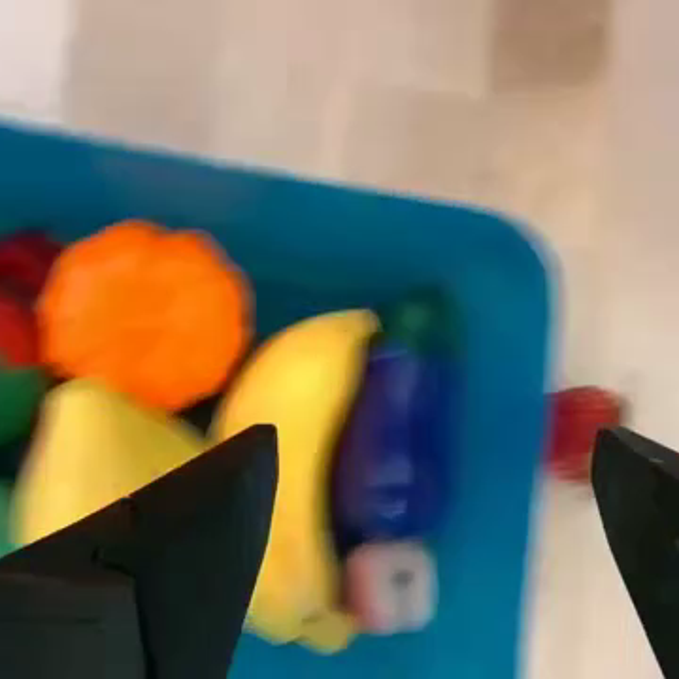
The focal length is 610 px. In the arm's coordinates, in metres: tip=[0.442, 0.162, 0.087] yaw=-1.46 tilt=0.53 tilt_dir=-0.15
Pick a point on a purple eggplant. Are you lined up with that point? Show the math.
Purple eggplant: pixel (387, 444)
Spot straight below the gripper: (389, 450)
Offset right in the image ≈ -0.001 m
Offset up in the image ≈ 0.001 m
Image right, in the arm's axes = (cos(yaw), sin(yaw)) = (cos(-1.46), sin(-1.46)) = (0.111, -0.994)
Image up, in the arm's axes = (-sin(yaw), cos(yaw)) = (0.994, 0.111)
Move = offset right · image right + offset up · image up = -0.001 · (0.111, -0.994) + 0.001 · (0.994, 0.111) = (0.001, 0.001) m
Goal = tip + move = (0.442, 0.162) + (0.001, 0.001) = (0.443, 0.163) m
Distance to move = √(0.001² + 0.001²) = 0.001 m
Lined up (within 0.02 m)? 0.001 < 0.02, so yes
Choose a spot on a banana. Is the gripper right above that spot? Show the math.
Banana: pixel (293, 434)
Spot straight below the gripper: (389, 450)
Offset right in the image ≈ -0.027 m
Offset up in the image ≈ 0.004 m
Image right, in the arm's axes = (cos(yaw), sin(yaw)) = (cos(-1.46), sin(-1.46)) = (0.111, -0.994)
Image up, in the arm's axes = (-sin(yaw), cos(yaw)) = (0.994, 0.111)
Move = offset right · image right + offset up · image up = -0.027 · (0.111, -0.994) + 0.004 · (0.994, 0.111) = (0.001, 0.027) m
Goal = tip + move = (0.442, 0.162) + (0.001, 0.027) = (0.443, 0.189) m
Distance to move = √(0.001² + 0.027²) = 0.027 m
Lined up (within 0.02 m)? 0.027 ≥ 0.02, so no
